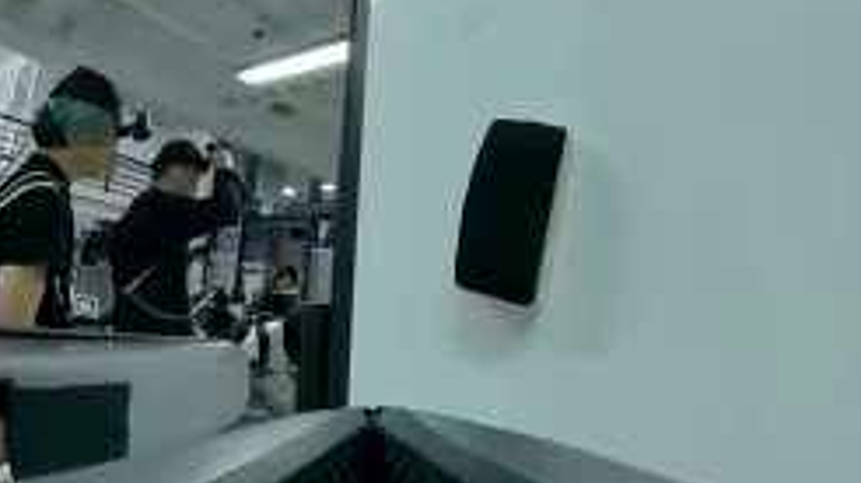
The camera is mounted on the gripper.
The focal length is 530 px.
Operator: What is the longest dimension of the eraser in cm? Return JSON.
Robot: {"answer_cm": 11.0}
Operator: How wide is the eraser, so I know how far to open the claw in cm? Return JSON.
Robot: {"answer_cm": 5.2}
